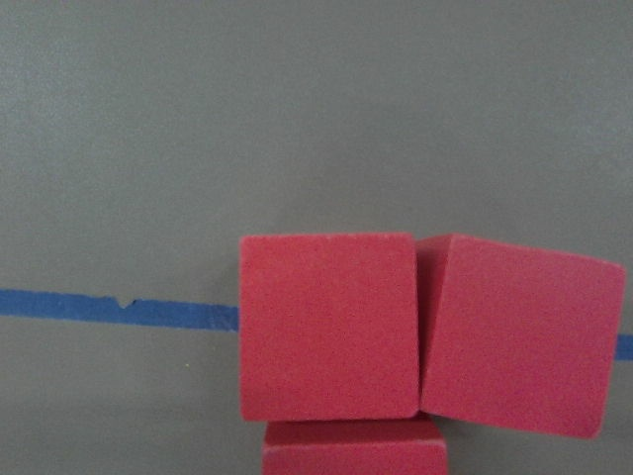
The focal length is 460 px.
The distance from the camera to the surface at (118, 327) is 0.174 meters.
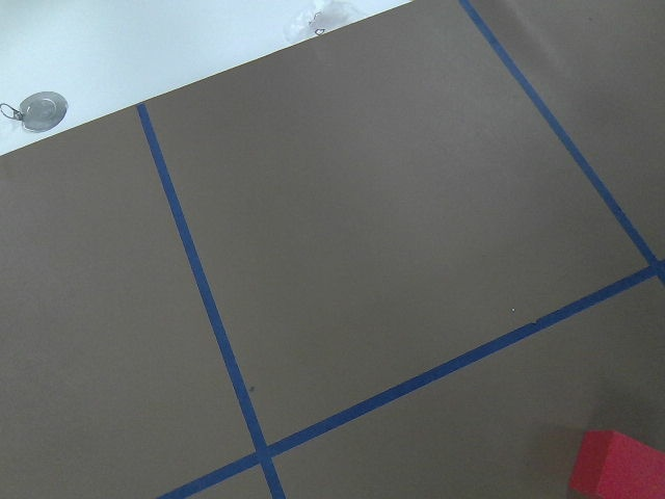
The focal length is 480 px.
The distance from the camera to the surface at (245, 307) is 0.459 meters.
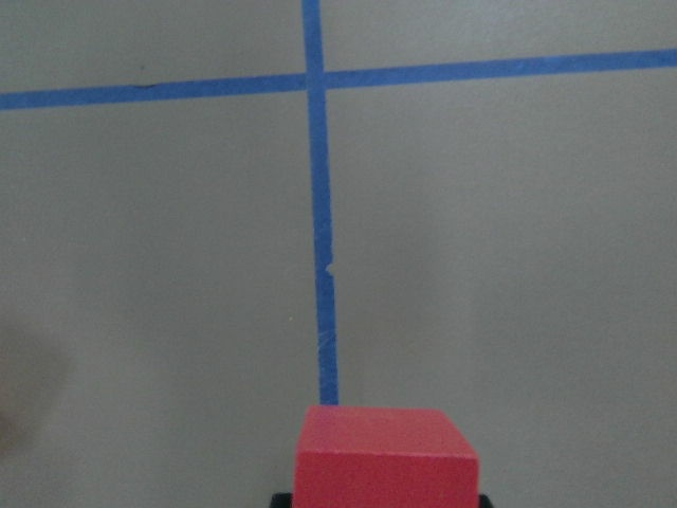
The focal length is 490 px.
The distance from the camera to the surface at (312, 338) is 0.255 meters.
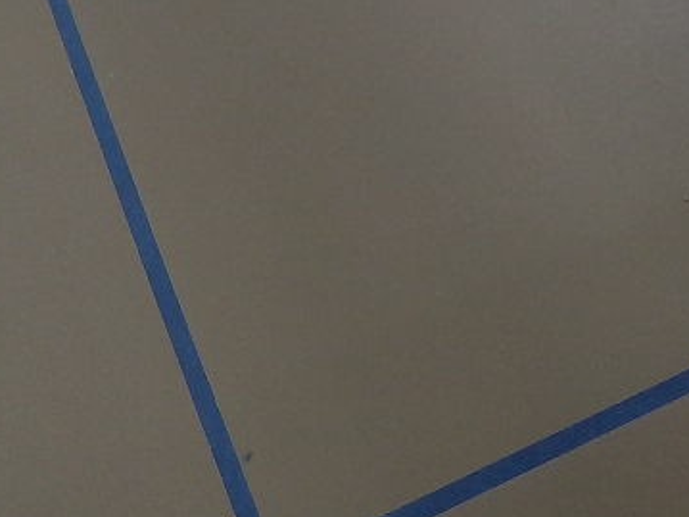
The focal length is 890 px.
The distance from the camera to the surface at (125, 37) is 0.500 meters.
